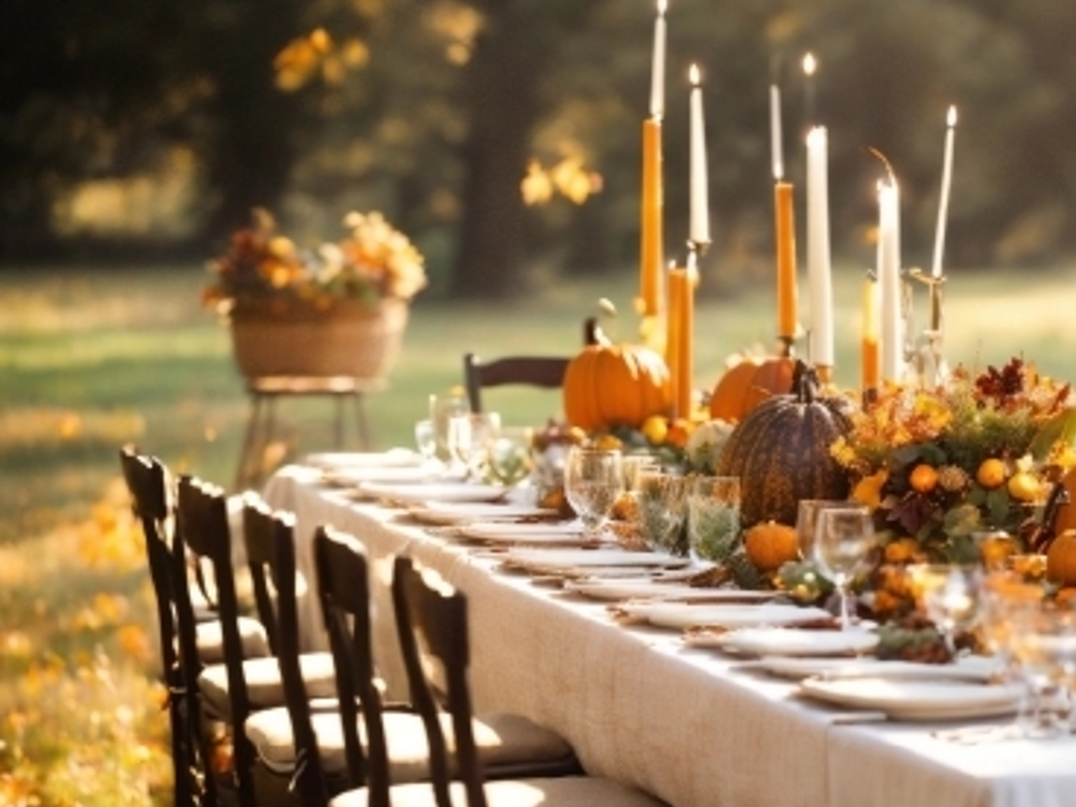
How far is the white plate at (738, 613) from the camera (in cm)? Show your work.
Edges: (617, 621), (826, 610)
Actual size ≈ 38.8 cm
Apparent size = √((826 - 617)² + (621 - 610)²) = 209 px
Focal length ≈ 3140 px
Distance = focal length · actual size / apparent size = 3140 · 38.8 / 209 = 582.9 cm
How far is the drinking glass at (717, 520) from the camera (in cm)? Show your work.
Edges: (713, 476), (713, 566)
Actual size ≈ 18.7 cm
Apparent size = 566 - 476 = 90 px
Distance = focal length · actual size / apparent size = 3140 · 18.7 / 90 = 652.4 cm
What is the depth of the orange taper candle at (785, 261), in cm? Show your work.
Edges: (783, 178), (787, 343)
Actual size ≈ 36.0 cm
Apparent size = √((787 - 783)² + (343 - 178)²) = 165 px
Distance = focal length · actual size / apparent size = 3140 · 36.0 / 165 = 685.1 cm
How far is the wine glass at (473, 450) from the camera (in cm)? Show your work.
Edges: (477, 411), (477, 481)
Actual size ≈ 18.1 cm
Apparent size = 481 - 411 = 70 px
Distance = focal length · actual size / apparent size = 3140 · 18.1 / 70 = 811.9 cm
